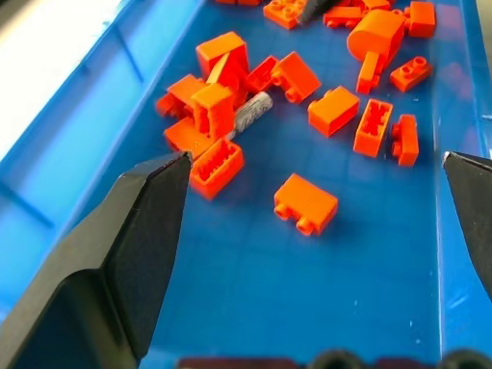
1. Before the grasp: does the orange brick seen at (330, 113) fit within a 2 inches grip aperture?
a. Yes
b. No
a.
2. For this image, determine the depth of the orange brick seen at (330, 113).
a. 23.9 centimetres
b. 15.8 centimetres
a.
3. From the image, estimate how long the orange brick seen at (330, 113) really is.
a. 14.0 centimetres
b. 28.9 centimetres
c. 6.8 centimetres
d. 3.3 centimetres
d.
